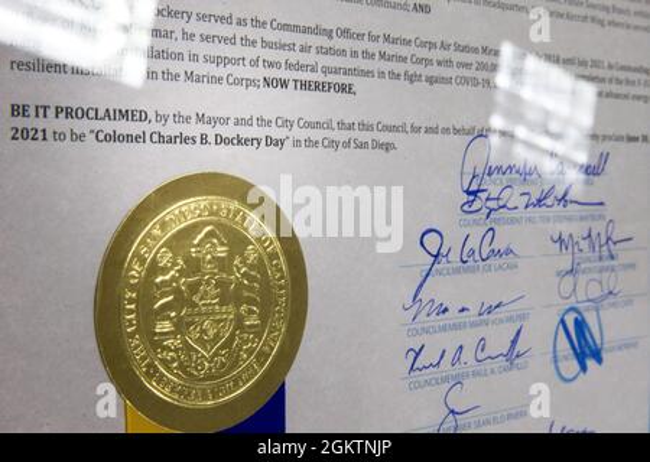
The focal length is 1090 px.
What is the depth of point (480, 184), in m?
0.311
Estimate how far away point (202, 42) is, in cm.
26.7
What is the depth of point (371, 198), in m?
0.292
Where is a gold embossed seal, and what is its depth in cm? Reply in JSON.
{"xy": [200, 303], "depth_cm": 27.0}
